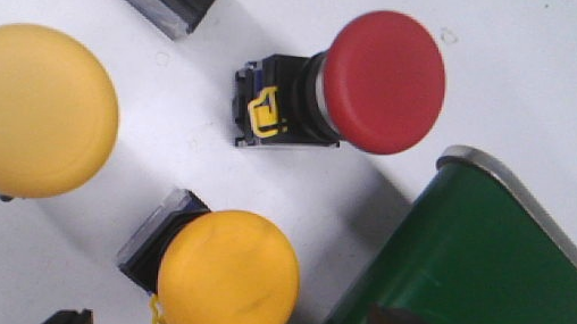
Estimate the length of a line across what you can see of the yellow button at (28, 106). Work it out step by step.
Real size ≈ 3.8 cm
Opposite edges: (28, 24), (28, 197)
Size in pixels = 197 − 24 = 173 px
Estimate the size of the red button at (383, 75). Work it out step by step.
Real size ≈ 3.8 cm
Opposite edges: (383, 11), (383, 154)
Size in pixels = 154 − 11 = 143 px
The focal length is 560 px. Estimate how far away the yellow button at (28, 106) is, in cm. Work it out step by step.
Depth = focal length × real size ÷ size in pixels = 560 × 3.8 ÷ 173 = 12.3 cm
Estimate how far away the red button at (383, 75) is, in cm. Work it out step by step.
Depth = focal length × real size ÷ size in pixels = 560 × 3.8 ÷ 143 = 14.9 cm
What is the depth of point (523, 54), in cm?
25.9
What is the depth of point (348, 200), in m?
0.235
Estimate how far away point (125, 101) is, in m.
0.204
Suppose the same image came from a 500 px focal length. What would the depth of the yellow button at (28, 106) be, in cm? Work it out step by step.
Depth = focal length × real size ÷ size in pixels = 500 × 3.8 ÷ 173 = 11.0 cm
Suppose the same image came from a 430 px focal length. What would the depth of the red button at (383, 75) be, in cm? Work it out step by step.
Depth = focal length × real size ÷ size in pixels = 430 × 3.8 ÷ 143 = 11.4 cm
